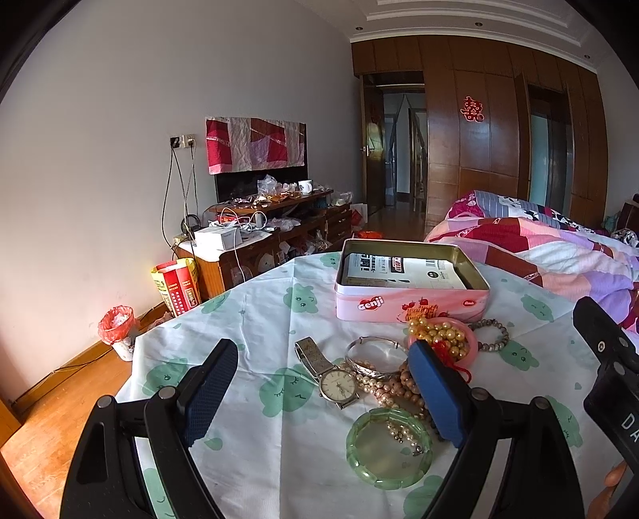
(1) Give the depth of point (515,190) relative to the camera.
A: 107 centimeters
B: 54 centimeters
C: 212 centimeters
Solution: C
(2) Give the depth of point (328,141) relative to the camera.
A: 147 centimeters
B: 233 centimeters
C: 368 centimeters
D: 93 centimeters
Solution: B
(3) Give the depth of point (253,280) relative to the camera.
A: 38 centimeters
B: 67 centimeters
Solution: A
(4) Give the depth of point (430,198) relative to the camera.
A: 171 centimeters
B: 471 centimeters
C: 283 centimeters
Solution: C
(5) Give the depth of point (298,140) relative to the camera.
A: 92 centimeters
B: 48 centimeters
C: 175 centimeters
Solution: C
(6) Give the depth of point (320,116) relative to the camera.
A: 93 centimeters
B: 213 centimeters
C: 141 centimeters
D: 61 centimeters
Solution: B
(7) Guess how far point (183,234) is from the lens.
A: 225 centimeters
B: 130 centimeters
Solution: B
(8) Please give distance of point (515,190) from point (298,140).
A: 130 centimeters
B: 67 centimeters
C: 252 centimeters
Solution: C
